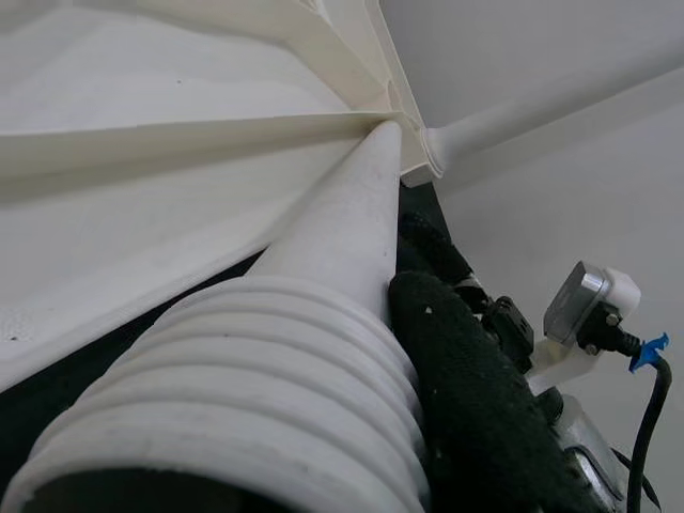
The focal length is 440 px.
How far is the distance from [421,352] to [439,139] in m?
0.411

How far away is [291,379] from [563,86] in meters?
0.484

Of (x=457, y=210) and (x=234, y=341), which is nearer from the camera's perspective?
(x=234, y=341)

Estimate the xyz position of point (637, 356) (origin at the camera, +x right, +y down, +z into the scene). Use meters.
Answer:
(0.149, 0.052, 0.223)

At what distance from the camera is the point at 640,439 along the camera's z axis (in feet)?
0.839

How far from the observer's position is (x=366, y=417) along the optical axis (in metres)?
0.062

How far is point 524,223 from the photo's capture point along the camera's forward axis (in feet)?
2.017

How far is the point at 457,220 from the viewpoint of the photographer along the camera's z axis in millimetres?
651

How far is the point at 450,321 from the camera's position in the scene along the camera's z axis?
3.00 inches

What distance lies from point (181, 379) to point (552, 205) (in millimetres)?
618

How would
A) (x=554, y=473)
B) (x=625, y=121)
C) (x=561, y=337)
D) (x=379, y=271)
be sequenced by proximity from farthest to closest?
(x=625, y=121) → (x=561, y=337) → (x=379, y=271) → (x=554, y=473)

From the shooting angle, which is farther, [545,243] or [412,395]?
[545,243]

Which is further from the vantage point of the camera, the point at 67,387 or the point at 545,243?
the point at 545,243

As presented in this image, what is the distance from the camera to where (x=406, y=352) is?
0.077 m

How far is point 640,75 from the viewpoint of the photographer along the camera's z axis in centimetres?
42.6

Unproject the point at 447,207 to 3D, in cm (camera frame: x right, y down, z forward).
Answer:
(15.0, -7.1, 65.2)

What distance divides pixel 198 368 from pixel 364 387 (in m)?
0.025

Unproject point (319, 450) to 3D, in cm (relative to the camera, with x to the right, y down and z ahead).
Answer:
(-0.4, 2.5, 5.5)

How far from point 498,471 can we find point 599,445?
0.843 ft

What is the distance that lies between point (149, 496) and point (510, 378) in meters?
0.056

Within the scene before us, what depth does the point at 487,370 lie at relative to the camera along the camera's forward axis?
0.238 ft

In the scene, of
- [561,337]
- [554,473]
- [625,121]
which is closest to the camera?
[554,473]

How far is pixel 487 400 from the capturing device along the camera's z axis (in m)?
0.071
